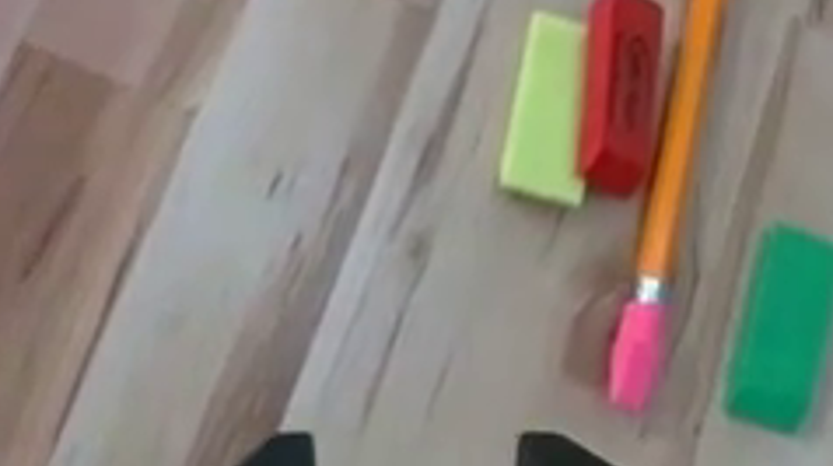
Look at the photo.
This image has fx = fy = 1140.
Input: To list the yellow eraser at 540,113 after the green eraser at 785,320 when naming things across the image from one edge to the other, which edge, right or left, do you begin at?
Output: Right
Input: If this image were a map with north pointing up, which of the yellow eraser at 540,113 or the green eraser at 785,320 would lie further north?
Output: The yellow eraser
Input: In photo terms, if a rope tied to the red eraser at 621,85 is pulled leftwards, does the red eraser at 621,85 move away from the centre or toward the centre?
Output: Toward the centre
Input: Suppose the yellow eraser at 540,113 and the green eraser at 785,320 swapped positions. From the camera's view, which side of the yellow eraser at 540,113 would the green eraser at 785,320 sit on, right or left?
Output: Left
